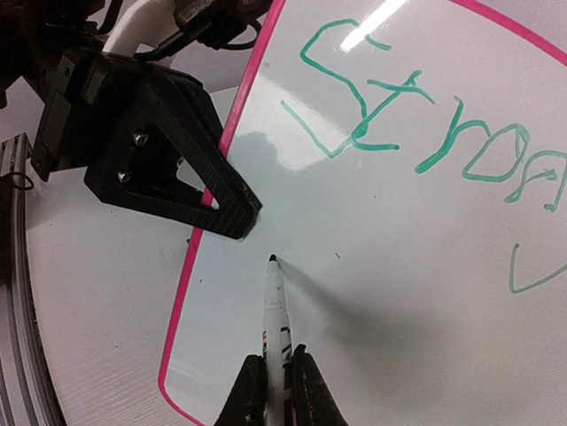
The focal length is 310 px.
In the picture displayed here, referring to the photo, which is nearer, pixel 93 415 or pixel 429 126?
pixel 429 126

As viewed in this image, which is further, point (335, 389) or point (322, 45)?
point (335, 389)

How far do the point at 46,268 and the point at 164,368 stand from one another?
218 millimetres

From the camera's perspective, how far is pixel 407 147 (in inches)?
4.24

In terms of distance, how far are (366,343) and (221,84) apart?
0.56m

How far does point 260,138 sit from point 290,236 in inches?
1.69

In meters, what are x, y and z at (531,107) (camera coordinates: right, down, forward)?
(0.100, -0.042, 0.087)

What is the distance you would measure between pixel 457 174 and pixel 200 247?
119 mm

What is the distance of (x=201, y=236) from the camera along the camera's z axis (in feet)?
0.47

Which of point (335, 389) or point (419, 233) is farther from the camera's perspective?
point (335, 389)

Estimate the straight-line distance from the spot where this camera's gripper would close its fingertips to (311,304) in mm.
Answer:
41

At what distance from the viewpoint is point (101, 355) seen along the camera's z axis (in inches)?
9.10

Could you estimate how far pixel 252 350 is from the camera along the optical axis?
14.7 centimetres

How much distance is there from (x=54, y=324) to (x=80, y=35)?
268mm

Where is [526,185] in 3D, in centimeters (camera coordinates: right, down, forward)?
(9.8, -1.1, 9.3)

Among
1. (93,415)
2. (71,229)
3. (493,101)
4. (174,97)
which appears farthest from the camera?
(71,229)

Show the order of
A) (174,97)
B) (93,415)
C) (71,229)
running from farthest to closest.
(71,229)
(93,415)
(174,97)

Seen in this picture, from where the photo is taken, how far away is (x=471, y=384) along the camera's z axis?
11.0 centimetres

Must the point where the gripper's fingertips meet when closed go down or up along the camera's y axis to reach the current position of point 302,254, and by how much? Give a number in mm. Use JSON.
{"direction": "up", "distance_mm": 34}

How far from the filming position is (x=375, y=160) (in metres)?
0.11

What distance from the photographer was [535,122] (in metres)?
0.09

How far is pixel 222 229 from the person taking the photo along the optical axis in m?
0.13

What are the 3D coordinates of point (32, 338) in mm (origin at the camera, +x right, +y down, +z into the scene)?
(-250, 127, 224)

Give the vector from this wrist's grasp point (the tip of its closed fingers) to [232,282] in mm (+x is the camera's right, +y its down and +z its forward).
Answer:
(-24, -18, 50)

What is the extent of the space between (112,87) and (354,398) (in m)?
0.18

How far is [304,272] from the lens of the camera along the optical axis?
130 mm

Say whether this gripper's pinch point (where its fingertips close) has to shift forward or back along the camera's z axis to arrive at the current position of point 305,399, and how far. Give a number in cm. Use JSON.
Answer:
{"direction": "back", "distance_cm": 2.9}
